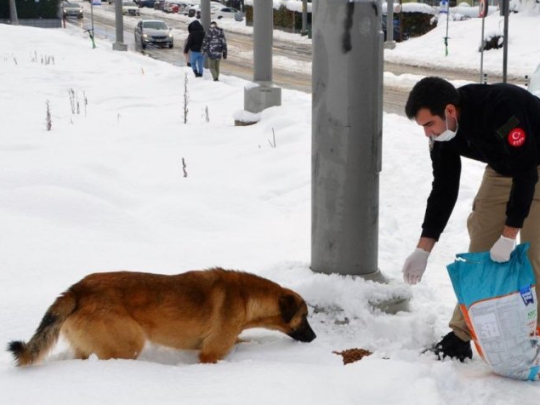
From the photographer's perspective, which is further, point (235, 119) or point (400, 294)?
point (235, 119)

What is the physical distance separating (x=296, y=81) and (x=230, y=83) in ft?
13.7

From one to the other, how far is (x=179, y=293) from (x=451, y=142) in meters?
1.66

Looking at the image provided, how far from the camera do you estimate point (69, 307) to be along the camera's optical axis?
11.5ft

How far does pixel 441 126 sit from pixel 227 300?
4.80ft

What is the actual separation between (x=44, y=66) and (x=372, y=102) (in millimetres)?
17471

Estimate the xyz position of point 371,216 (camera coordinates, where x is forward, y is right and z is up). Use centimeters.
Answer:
(453, 64, -9)

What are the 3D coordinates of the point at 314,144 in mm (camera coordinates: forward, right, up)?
(4553, 283, 373)

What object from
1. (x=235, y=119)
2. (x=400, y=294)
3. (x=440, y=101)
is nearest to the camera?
(x=440, y=101)

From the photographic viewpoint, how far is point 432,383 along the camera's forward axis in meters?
3.46

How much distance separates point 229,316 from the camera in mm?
3872

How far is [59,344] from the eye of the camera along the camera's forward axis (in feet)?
12.7

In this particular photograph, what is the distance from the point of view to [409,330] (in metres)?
4.22

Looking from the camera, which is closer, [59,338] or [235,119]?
[59,338]

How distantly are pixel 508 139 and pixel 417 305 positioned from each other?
1.56 metres

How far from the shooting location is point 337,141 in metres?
4.42

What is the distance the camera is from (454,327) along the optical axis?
154 inches

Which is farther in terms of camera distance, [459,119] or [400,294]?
[400,294]

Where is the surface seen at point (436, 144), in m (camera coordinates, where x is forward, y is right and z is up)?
(3.88, 0.91, 0.32)

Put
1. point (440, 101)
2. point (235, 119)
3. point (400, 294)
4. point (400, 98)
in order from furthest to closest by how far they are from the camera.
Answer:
1. point (400, 98)
2. point (235, 119)
3. point (400, 294)
4. point (440, 101)

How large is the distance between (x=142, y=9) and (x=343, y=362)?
248 ft

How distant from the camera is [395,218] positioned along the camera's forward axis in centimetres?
680

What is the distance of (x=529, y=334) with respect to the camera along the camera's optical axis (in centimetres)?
356
